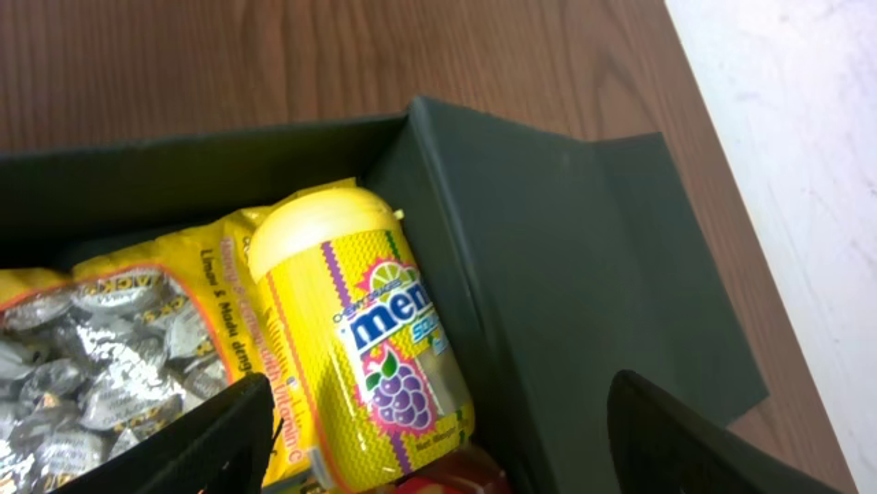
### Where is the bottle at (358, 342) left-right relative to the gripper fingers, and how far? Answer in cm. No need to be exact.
Left 2 centimetres

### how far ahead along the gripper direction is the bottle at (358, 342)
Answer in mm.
About 38 millimetres

